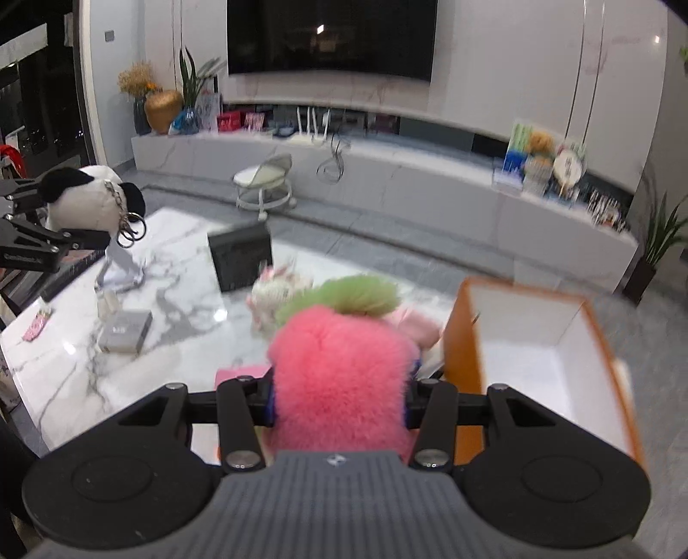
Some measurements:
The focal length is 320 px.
Measured in 3D, the distance from point (289, 54) to point (241, 232) is 1.49 m.
The depth gap between point (241, 232) and the farther point (289, 54) is 0.90 m.
In this photo, of point (462, 72) and point (342, 118), the one closer to the camera is point (462, 72).
